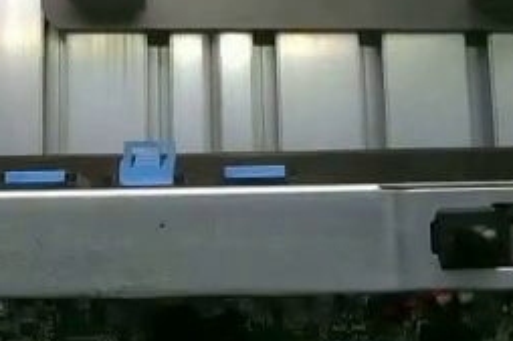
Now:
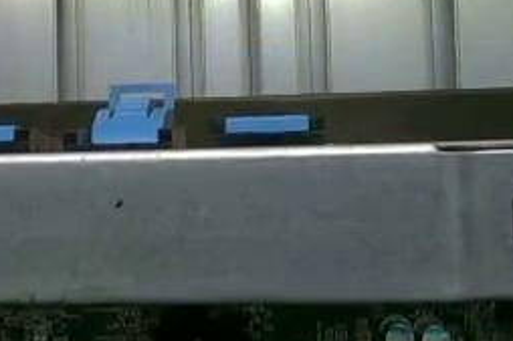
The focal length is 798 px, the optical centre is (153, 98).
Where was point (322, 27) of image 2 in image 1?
[273, 93]
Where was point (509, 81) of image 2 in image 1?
[430, 143]
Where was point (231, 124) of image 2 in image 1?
[228, 171]
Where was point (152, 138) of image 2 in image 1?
[168, 181]
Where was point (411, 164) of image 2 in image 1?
[362, 198]
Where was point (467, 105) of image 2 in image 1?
[401, 160]
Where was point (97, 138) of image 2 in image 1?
[125, 180]
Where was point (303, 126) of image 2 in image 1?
[282, 173]
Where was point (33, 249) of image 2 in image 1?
[100, 257]
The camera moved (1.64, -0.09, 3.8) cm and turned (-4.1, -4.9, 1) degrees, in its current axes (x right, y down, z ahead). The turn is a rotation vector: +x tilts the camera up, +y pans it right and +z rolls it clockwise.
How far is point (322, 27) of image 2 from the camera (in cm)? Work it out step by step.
In image 1: (273, 93)
Lens distortion: small
Without the rotation = (273, 93) rotated by (4.1, 4.9, -1) degrees = (344, 32)
Shift in x = 344 - 322 = 22 px
Pixels from centre = 344 - 153 = 191 px
Depth = (focal length * move right - pixels from centre * move ahead) / shift = (798 * 1.64 - 191 * 3.8) / 22 = (1308.72 - 725.8) / 22 = 582.92 / 22 = 26.5 cm
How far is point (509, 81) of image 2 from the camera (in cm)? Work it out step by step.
In image 1: (430, 143)
Lens distortion: small
Without the rotation = (430, 143) rotated by (4.1, 4.9, -1) degrees = (509, 81)
Shift in x = 509 - 509 = 0 px, too small to triangulate
Estimated depth: about 24.7 cm
